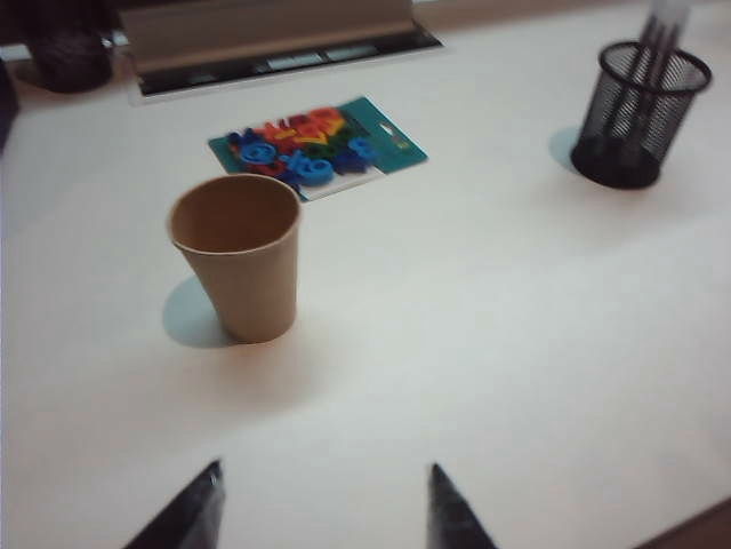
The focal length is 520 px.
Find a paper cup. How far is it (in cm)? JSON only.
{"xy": [241, 269], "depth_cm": 28.8}
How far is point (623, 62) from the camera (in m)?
0.46
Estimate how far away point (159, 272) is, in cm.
39.4
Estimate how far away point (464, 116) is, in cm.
55.8
